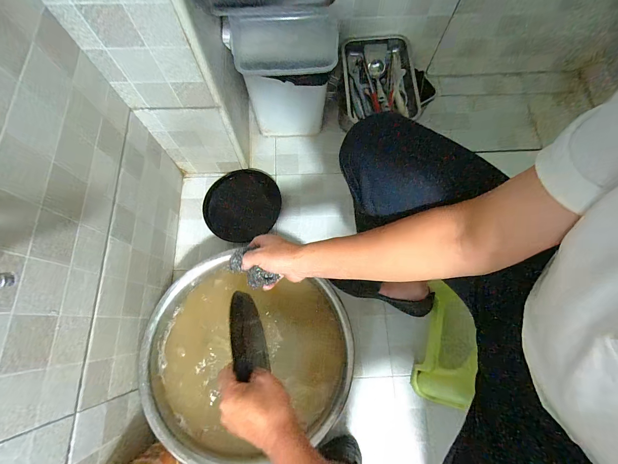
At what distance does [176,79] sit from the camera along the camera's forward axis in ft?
1.910

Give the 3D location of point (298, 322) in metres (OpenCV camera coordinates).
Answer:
(-0.025, 0.216, 0.683)

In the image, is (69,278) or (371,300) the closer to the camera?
(69,278)

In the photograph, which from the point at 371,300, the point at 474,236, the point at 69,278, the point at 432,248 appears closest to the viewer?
the point at 474,236

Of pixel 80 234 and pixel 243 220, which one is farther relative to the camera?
pixel 243 220

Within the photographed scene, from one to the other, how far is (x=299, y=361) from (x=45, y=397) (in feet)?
1.437

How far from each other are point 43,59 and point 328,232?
0.687m

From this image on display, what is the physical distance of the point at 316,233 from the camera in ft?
2.870

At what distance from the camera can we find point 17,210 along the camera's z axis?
1.261ft

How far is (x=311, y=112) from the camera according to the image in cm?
96.0

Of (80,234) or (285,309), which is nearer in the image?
(80,234)

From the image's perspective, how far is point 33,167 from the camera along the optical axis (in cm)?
41.4

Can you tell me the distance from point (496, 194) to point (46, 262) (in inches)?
24.22

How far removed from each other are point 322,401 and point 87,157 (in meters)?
0.666

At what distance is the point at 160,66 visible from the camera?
549mm

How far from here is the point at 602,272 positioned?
22.9 centimetres

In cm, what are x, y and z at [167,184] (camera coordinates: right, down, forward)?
(-42.3, -14.3, 86.3)

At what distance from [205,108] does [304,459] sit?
67.5 centimetres

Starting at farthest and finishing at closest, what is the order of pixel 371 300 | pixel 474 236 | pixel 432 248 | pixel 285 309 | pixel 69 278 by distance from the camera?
1. pixel 371 300
2. pixel 285 309
3. pixel 69 278
4. pixel 432 248
5. pixel 474 236

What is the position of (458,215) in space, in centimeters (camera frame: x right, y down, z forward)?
(18.8, -2.1, 36.3)

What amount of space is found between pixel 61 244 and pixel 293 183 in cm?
62.5

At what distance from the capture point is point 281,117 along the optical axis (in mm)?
955

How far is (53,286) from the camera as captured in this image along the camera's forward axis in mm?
438
